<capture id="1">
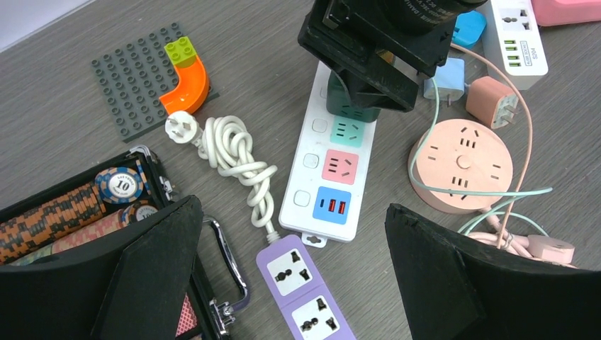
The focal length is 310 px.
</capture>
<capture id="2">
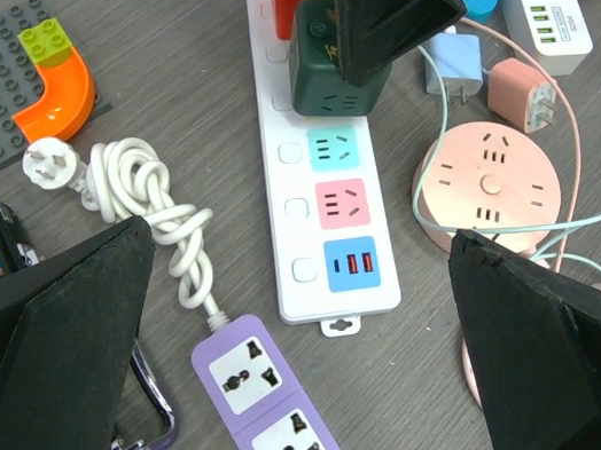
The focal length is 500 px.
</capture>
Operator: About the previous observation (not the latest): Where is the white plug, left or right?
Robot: left
